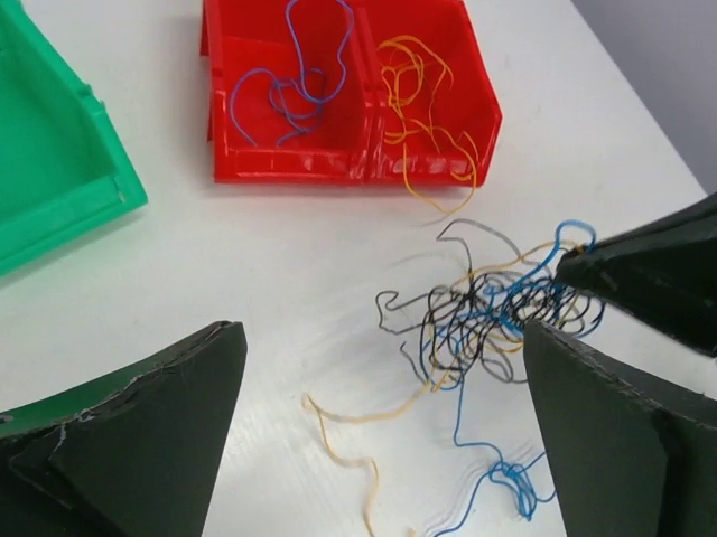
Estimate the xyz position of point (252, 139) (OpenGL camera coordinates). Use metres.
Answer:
(-0.089, 0.110, -0.420)

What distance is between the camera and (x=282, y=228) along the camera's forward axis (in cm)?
40.2

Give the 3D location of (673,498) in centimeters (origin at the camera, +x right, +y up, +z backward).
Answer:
(4.7, -3.4, -6.8)

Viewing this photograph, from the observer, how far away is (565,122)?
567mm

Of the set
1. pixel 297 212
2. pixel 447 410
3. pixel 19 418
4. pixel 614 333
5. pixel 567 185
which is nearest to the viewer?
pixel 19 418

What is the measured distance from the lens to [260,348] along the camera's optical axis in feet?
1.179

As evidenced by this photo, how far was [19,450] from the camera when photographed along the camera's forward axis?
0.061 m

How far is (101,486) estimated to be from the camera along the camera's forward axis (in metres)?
0.078

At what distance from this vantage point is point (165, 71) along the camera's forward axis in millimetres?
424

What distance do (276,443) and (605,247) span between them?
0.245 meters

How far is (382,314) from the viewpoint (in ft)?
1.309

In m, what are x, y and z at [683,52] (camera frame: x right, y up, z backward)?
(0.428, 0.285, -0.610)

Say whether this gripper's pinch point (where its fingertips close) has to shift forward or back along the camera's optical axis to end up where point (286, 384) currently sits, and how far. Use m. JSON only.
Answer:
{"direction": "forward", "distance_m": 0.205}

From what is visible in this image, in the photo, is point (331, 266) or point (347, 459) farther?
point (331, 266)

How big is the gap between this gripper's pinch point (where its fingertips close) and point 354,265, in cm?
26.1

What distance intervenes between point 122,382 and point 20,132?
352mm

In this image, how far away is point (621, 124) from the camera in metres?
0.601

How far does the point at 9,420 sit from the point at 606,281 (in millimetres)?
239

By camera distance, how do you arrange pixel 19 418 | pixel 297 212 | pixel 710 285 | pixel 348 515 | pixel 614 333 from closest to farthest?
pixel 19 418 < pixel 710 285 < pixel 348 515 < pixel 297 212 < pixel 614 333

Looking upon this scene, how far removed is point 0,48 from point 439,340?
0.392 metres

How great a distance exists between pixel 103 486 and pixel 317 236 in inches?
13.21

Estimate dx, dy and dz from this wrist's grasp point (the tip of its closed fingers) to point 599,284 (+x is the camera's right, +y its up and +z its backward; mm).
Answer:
(114, 12, -89)

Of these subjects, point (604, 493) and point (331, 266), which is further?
point (331, 266)

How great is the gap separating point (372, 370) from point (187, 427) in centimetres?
27.7

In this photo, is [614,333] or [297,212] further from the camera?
[614,333]

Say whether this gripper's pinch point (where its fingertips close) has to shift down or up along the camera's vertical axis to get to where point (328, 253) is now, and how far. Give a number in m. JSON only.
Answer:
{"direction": "up", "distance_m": 0.032}

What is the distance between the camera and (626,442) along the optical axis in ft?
0.269
